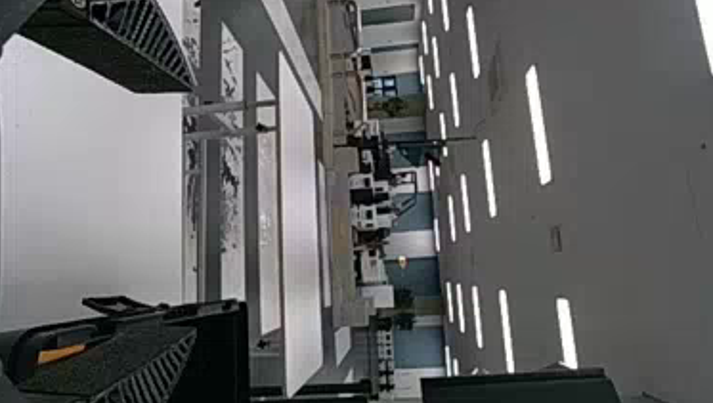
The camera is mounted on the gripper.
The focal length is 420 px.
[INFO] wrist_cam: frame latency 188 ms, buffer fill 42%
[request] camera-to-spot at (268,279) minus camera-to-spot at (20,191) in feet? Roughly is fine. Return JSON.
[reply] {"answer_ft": 10}
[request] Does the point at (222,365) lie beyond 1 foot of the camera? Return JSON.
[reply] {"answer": true}
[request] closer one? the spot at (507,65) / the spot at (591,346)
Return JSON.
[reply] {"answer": "spot at (591,346)"}
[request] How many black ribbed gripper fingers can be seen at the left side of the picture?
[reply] Two fingers
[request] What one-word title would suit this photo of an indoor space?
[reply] Workspace
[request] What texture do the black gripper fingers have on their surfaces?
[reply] They have a row of slanted ribs with gaps between them.
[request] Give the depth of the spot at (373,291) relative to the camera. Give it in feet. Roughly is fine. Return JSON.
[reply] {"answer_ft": 33}
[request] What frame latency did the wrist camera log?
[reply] 188 ms
